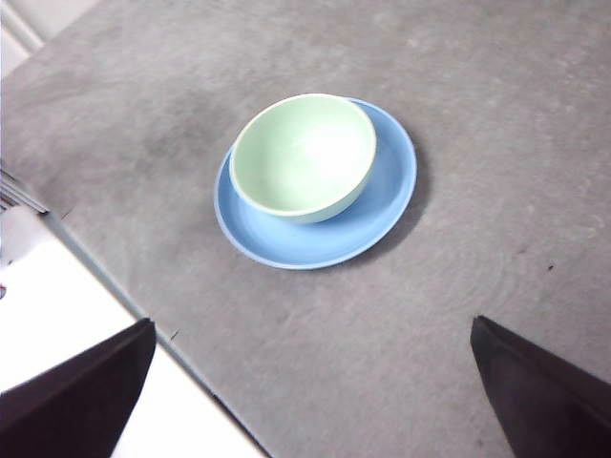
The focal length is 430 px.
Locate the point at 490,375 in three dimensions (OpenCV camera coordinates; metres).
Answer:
(0.045, 0.038, 0.110)

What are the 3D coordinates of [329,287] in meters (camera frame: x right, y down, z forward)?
(0.015, 0.054, 0.382)

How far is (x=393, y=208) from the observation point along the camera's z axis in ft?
1.299

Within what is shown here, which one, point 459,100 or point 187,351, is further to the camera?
point 459,100

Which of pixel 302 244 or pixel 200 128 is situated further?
pixel 200 128

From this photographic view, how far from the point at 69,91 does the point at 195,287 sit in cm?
38.6

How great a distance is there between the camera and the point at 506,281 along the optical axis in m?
0.350

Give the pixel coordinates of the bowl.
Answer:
(304, 157)

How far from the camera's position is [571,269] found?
34.3 cm

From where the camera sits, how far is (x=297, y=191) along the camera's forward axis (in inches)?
16.84

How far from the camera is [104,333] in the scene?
411mm

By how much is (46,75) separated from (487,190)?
2.069ft

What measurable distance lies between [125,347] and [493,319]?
30.2 centimetres

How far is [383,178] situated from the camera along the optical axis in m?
0.412

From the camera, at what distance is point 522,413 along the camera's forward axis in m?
0.097

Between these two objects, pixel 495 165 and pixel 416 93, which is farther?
pixel 416 93

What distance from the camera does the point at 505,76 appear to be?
0.445m

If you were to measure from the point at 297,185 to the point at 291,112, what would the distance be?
73 mm
